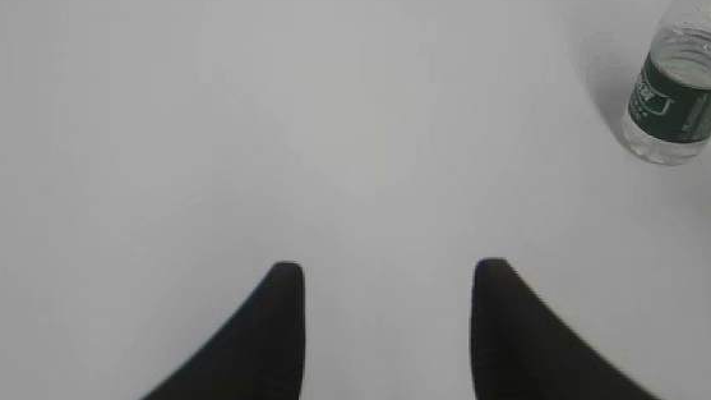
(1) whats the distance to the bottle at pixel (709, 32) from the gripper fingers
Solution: My estimate: 0.292 m.
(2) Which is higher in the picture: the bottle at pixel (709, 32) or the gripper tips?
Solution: The bottle at pixel (709, 32) is higher in the picture.
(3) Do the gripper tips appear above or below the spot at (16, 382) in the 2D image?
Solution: In the 2D image, the gripper tips are above the spot at (16, 382).
